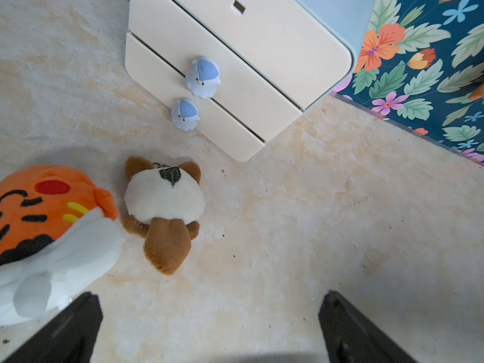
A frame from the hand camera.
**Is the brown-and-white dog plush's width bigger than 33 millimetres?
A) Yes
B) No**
A

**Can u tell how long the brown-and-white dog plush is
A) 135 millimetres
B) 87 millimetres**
B

